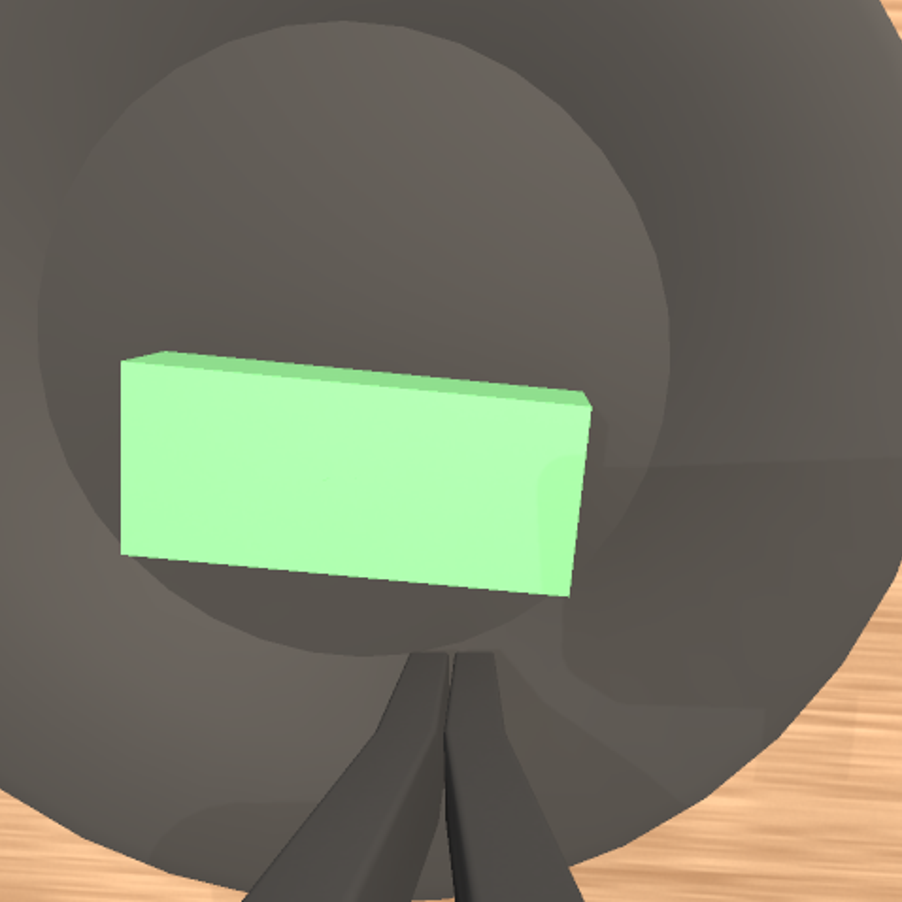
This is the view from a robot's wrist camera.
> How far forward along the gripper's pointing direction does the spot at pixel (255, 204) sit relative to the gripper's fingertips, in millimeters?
5 millimeters
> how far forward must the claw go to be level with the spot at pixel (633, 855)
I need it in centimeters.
1 centimeter
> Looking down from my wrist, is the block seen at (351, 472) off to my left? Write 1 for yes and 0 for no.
1
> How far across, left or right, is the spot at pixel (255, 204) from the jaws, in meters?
Left: 0.03 meters
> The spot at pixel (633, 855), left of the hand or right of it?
Right
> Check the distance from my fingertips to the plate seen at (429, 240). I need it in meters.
0.08 meters
